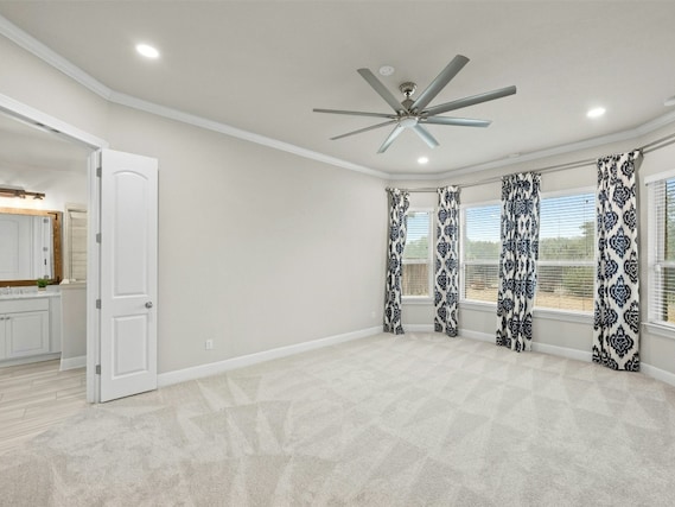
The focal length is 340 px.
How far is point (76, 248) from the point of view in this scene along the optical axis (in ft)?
17.1

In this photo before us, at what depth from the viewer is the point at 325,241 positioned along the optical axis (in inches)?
208

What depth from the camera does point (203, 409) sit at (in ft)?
10.3

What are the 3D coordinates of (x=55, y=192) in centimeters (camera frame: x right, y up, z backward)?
(-425, 91, -527)

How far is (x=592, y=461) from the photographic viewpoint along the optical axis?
2.27 meters

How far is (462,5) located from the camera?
207cm

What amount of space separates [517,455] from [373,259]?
3.92 meters

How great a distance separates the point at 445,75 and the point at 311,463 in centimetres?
280

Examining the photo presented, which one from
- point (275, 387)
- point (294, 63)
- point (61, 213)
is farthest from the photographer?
point (61, 213)

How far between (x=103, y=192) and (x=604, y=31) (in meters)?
4.31

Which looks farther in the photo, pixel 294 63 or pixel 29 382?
pixel 29 382

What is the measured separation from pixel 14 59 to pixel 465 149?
186 inches

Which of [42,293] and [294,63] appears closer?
[294,63]

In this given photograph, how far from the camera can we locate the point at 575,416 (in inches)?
114

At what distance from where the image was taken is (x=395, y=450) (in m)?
2.43

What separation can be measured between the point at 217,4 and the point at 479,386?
4.07 meters

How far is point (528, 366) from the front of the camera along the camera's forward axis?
4.21m

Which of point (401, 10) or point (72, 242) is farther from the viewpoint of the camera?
point (72, 242)

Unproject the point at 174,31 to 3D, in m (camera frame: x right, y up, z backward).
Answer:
(-1.15, 1.57, -2.44)

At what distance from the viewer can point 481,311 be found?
554 centimetres

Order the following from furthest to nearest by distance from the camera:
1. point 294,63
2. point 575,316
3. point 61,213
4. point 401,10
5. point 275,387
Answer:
point 61,213, point 575,316, point 275,387, point 294,63, point 401,10

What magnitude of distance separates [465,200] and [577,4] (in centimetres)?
388

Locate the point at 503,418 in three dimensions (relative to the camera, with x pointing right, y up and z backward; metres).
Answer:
(1.46, -1.45, -2.89)
